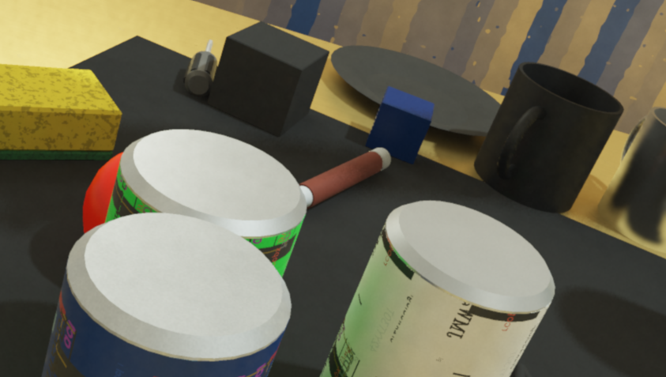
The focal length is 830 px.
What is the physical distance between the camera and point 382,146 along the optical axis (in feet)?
2.202

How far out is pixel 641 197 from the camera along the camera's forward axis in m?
0.683

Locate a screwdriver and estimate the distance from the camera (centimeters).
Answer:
[201,72], 63.8 centimeters

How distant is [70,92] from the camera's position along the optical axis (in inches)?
19.96

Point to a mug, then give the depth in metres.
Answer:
(547, 138), 0.653 metres

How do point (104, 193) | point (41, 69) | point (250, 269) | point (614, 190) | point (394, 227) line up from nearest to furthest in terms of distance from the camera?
1. point (250, 269)
2. point (394, 227)
3. point (104, 193)
4. point (41, 69)
5. point (614, 190)

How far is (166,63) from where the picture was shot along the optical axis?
68.7 centimetres

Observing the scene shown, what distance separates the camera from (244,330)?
22.6 centimetres

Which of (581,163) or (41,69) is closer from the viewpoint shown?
(41,69)

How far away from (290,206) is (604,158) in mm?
616

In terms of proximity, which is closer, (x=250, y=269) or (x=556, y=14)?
(x=250, y=269)

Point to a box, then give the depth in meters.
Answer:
(267, 77), 0.620 meters

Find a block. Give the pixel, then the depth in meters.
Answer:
(400, 125), 0.661 meters

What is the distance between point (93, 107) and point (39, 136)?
3.6 cm

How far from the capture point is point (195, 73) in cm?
63.7

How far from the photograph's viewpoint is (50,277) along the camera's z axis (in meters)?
0.408

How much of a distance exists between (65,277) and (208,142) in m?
0.120

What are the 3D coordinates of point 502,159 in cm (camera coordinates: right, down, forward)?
(13.0, -2.2, 63.7)

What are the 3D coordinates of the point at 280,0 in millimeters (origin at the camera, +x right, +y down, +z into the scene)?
(-59, -214, 946)

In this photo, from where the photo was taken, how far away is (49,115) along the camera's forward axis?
0.482 metres

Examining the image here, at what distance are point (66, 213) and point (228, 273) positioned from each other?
24.2 centimetres
